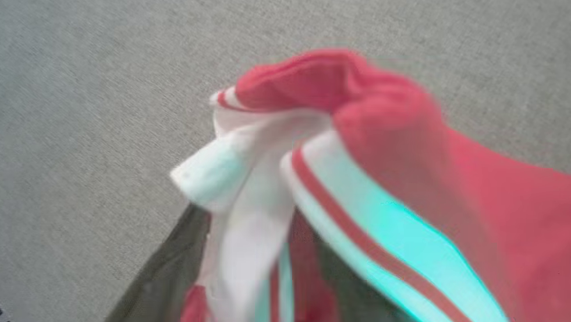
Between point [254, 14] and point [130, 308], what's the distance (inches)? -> Around 7 inches.
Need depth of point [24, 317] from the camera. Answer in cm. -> I'd say 16 centimeters.
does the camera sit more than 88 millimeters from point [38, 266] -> Yes
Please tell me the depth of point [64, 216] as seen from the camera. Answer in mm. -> Maybe 159 millimeters.
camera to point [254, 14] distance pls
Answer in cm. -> 17 centimeters or so.
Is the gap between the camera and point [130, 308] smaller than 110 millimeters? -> Yes
